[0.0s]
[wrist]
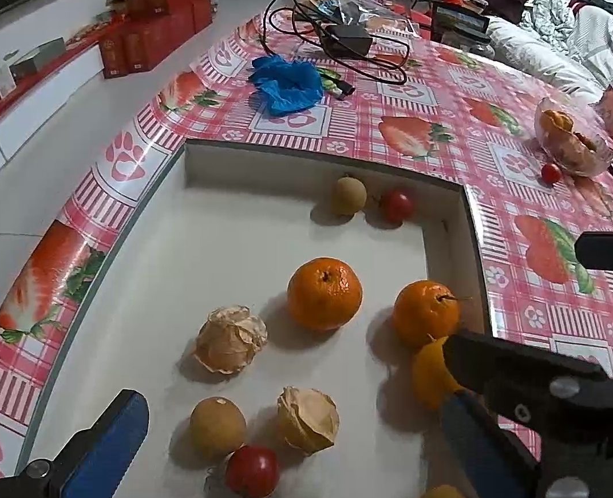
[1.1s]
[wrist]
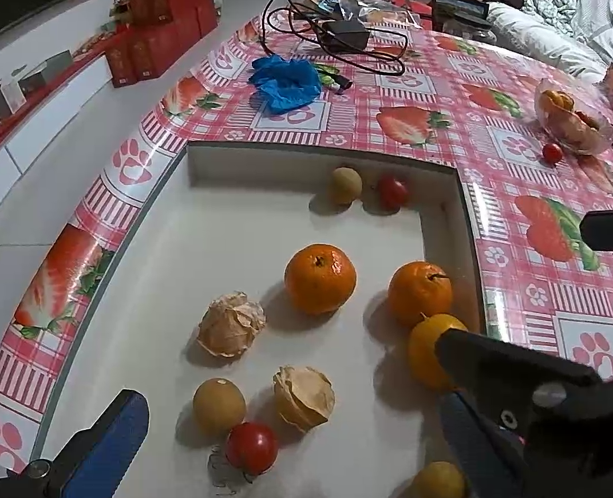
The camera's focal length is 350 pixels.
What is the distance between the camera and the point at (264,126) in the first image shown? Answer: ~328 mm.
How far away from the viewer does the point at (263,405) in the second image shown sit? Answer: ~164 mm.
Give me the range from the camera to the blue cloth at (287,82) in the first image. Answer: ~373 mm.
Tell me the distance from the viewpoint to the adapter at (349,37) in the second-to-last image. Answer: ~455 mm.
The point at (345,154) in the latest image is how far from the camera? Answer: ~250 mm.
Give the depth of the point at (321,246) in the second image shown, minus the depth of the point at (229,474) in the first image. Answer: 71 mm.
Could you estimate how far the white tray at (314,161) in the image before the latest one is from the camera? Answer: ~245 mm.
